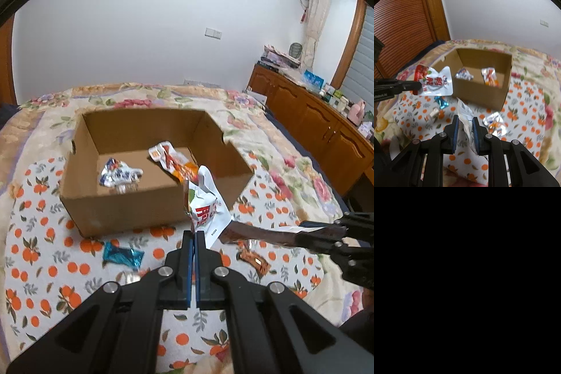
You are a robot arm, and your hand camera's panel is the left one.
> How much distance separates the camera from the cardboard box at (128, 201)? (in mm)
233 mm.
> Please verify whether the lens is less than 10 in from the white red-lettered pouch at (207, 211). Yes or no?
Yes.
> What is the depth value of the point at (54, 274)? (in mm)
214 mm.
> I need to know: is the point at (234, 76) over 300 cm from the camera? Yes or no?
No.
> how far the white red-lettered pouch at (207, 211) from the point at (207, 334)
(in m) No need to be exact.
0.23 m.
